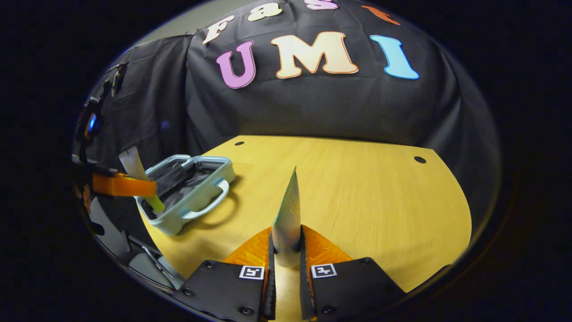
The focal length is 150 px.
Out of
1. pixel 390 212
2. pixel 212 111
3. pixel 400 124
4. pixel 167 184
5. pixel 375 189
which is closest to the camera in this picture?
pixel 390 212

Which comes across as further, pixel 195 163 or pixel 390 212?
pixel 195 163

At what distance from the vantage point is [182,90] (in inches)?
28.41

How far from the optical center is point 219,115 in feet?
2.754

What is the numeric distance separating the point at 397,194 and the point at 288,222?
349 millimetres

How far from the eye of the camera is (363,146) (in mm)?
566

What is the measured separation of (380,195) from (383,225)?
10.2 cm

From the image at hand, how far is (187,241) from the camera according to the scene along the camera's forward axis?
0.235m

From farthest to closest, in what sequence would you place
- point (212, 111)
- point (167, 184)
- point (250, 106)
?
1. point (212, 111)
2. point (250, 106)
3. point (167, 184)

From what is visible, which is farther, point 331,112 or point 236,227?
point 331,112

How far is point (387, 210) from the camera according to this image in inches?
10.02

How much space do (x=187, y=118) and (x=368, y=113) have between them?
3.909 ft

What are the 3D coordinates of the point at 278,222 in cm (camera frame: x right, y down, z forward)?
(-0.6, 4.7, 9.6)

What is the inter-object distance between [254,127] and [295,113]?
0.270m

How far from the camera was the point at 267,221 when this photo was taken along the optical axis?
0.977ft

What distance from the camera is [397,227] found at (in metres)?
0.206

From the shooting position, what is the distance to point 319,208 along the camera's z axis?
0.312 metres

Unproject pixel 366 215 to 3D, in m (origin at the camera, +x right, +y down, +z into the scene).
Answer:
(0.176, 0.127, 0.263)

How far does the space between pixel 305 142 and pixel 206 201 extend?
50.8cm

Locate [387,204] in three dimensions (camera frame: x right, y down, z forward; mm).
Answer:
(244, 109, 272)

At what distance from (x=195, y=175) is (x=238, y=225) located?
0.348 meters

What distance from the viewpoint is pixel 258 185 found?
1.424ft

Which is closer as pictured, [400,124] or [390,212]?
[390,212]
